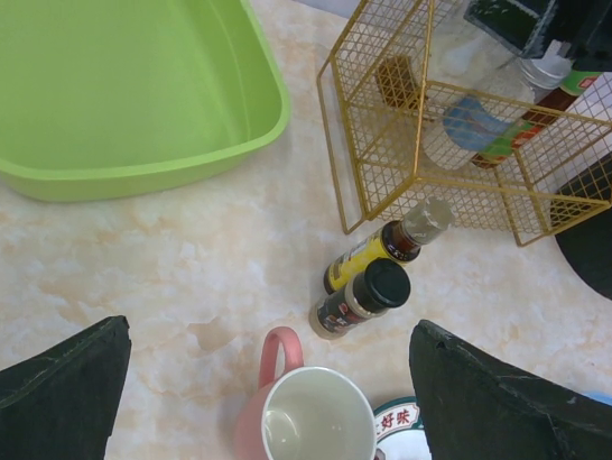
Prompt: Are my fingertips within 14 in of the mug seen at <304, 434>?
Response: Yes

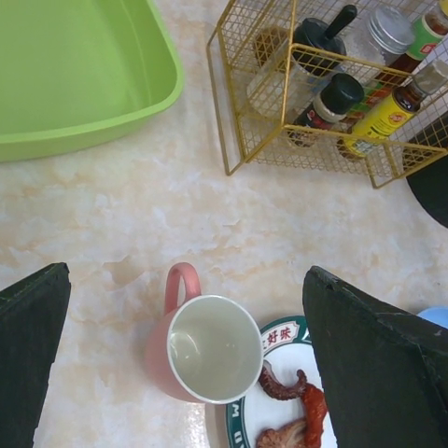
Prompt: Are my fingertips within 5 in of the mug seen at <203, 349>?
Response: No

